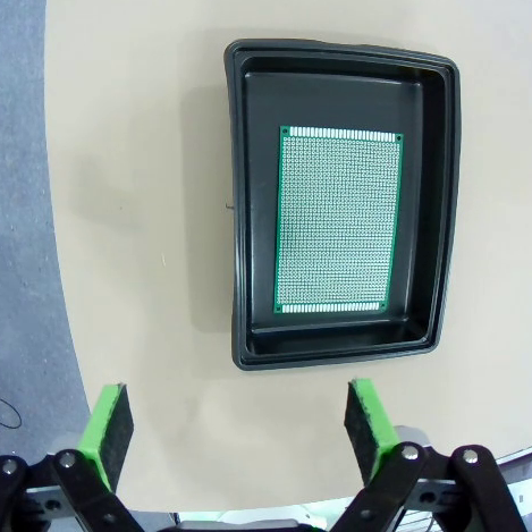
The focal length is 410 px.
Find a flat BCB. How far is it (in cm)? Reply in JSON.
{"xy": [339, 220], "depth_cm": 25.2}
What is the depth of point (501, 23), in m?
0.215
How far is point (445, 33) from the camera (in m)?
0.218
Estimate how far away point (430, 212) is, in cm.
24.0
